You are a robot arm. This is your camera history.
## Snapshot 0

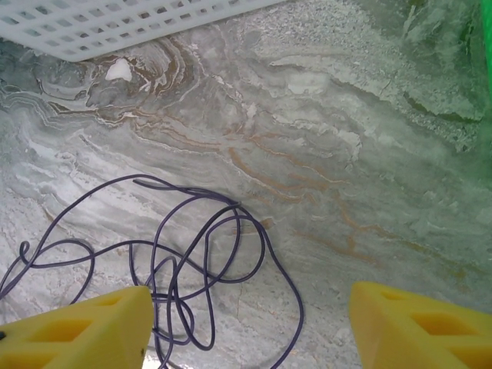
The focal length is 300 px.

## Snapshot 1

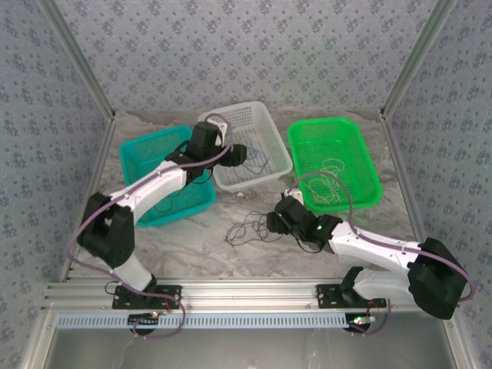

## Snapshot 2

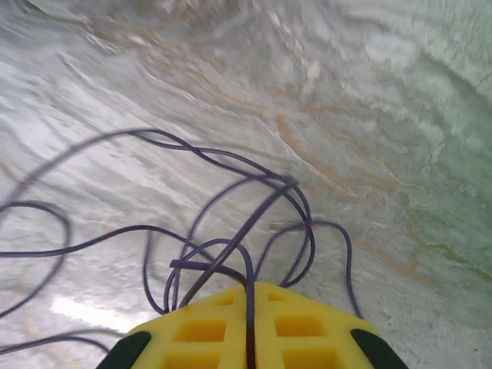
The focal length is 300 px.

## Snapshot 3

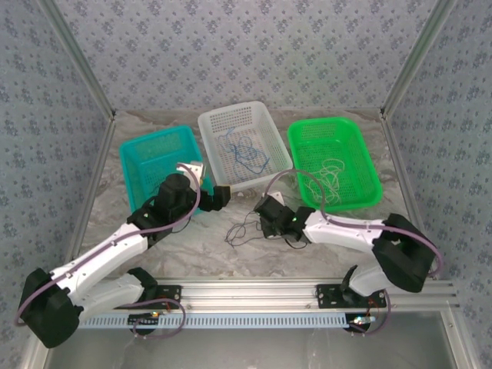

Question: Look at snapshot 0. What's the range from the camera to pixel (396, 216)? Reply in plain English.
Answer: About 15.4 cm.

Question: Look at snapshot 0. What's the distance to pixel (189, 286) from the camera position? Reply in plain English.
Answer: 17.0 cm from the camera.

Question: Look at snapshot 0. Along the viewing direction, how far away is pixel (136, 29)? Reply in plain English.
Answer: Roughly 18.7 cm.

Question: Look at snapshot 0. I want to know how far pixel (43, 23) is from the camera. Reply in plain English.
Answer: Approximately 16.2 cm.

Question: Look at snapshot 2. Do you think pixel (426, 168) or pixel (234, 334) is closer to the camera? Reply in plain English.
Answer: The closer one is pixel (234, 334).

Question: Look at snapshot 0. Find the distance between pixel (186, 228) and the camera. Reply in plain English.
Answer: 17.7 cm or so.

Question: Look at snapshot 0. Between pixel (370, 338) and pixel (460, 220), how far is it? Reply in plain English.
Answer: Best guess: 10.3 cm.

